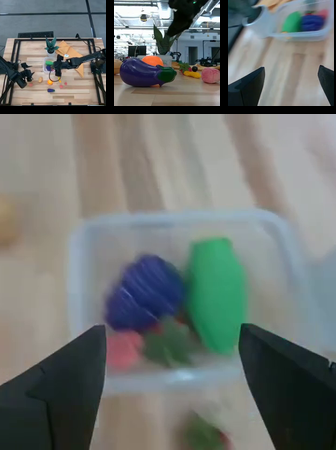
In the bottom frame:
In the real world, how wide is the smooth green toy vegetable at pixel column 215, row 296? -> 45 mm
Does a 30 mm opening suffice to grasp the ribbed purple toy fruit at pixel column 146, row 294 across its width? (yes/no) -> No
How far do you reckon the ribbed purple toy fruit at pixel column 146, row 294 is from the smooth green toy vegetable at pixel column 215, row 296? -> 52 mm
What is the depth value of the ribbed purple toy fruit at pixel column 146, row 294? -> 211 mm
